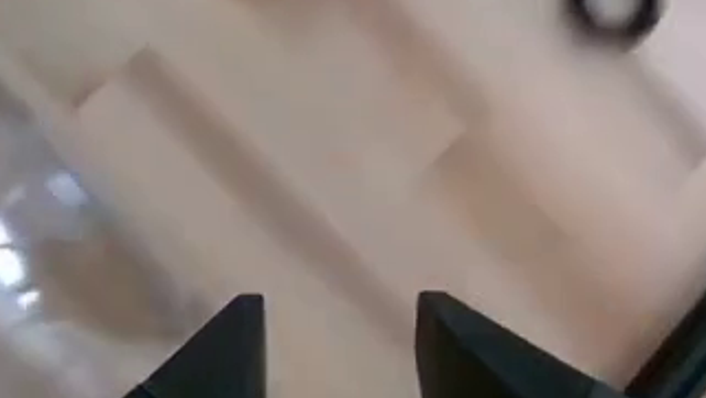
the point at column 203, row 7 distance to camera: 31.4 centimetres
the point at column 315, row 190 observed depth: 32.6 centimetres
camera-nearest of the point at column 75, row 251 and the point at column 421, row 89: The point at column 75, row 251
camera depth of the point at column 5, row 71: 28.9 centimetres
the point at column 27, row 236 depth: 28.9 centimetres
